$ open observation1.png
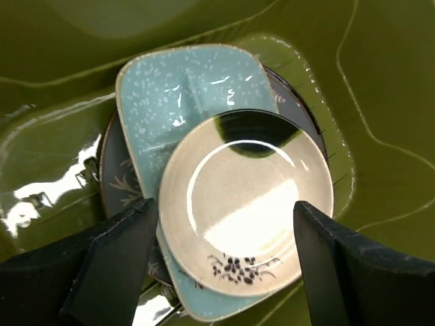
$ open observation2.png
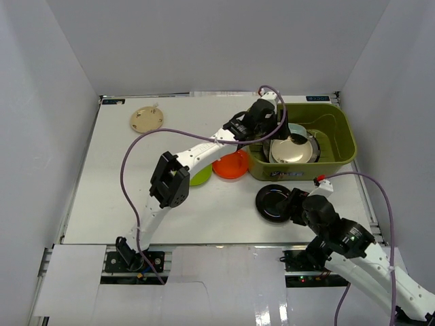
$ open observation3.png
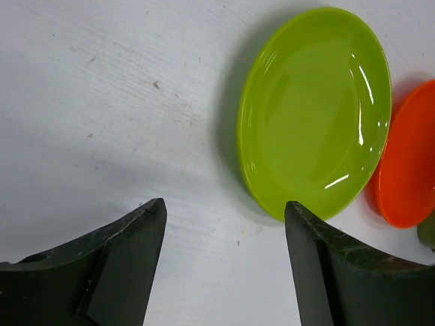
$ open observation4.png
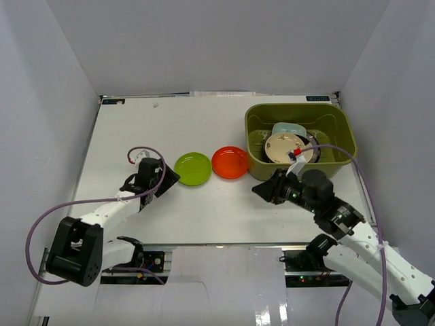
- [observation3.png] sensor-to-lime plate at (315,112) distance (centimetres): 22
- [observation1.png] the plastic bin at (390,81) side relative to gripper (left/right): right
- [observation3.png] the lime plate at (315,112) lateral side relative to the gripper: right
